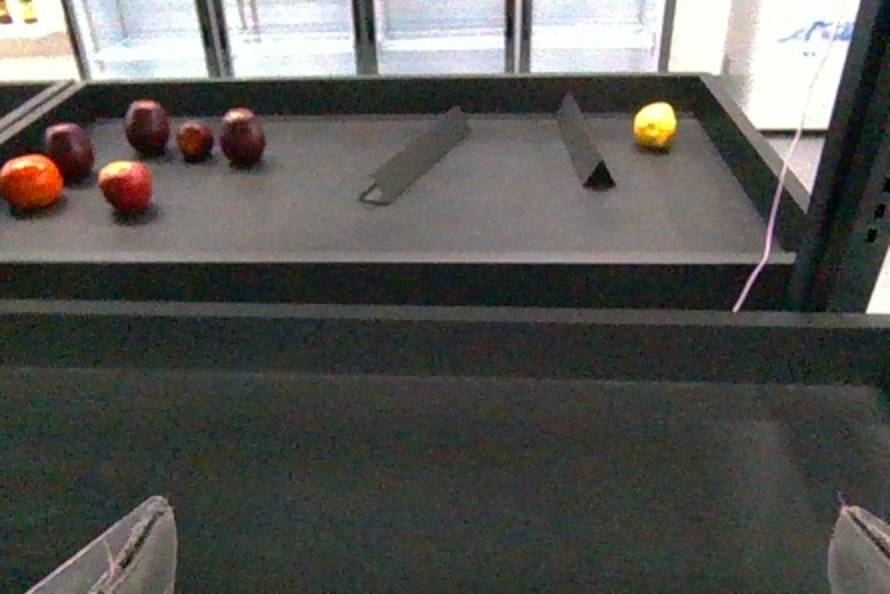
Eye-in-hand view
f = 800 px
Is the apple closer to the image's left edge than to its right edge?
Yes
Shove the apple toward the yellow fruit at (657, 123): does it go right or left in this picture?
Right
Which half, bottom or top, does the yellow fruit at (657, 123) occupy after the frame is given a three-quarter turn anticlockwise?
Bottom
